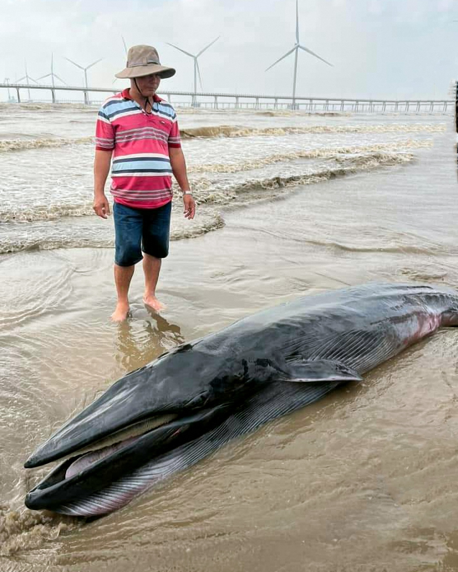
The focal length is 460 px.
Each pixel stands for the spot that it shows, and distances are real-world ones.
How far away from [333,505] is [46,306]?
3.28m

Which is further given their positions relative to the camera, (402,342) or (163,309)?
(163,309)

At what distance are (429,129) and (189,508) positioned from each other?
121 feet

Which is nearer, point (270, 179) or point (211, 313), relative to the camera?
point (211, 313)

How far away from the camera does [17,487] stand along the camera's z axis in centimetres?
225

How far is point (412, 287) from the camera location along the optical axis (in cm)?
418

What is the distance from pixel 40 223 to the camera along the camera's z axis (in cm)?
726

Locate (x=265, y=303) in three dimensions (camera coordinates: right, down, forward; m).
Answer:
(0.36, 0.17, 4.60)

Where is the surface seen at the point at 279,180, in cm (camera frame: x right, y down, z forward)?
(119, -250, 1095)

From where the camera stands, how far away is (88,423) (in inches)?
87.1

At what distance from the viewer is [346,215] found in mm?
8320

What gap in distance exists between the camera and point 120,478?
7.21ft

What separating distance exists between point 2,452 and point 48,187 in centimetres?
849

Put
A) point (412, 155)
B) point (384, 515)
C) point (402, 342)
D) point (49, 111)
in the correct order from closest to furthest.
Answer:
point (384, 515), point (402, 342), point (412, 155), point (49, 111)

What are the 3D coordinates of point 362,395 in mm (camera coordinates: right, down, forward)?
(893, 735, 3082)

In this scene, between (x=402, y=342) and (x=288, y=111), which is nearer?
(x=402, y=342)

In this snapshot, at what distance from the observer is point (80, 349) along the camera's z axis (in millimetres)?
3668

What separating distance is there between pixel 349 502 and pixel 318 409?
2.52ft

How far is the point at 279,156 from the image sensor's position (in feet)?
49.4

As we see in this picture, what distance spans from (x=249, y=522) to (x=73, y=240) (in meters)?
5.22

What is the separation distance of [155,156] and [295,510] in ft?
10.0

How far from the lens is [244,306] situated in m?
4.50

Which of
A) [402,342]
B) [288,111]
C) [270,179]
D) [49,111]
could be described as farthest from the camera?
[288,111]
